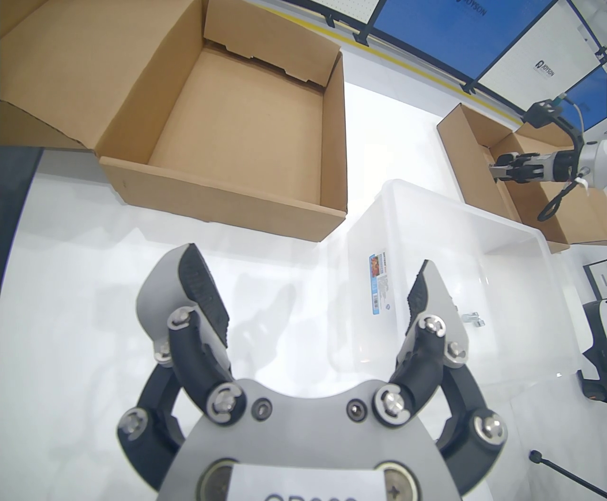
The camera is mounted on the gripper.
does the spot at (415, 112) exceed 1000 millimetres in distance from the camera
No.
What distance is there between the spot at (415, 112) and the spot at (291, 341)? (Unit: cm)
~55.8 centimetres.
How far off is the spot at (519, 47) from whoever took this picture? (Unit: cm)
~189.7 centimetres.
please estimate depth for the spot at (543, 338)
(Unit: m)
~0.291 metres.
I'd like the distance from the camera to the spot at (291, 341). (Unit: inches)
~9.1 inches.
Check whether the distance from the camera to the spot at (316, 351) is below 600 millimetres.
Yes.
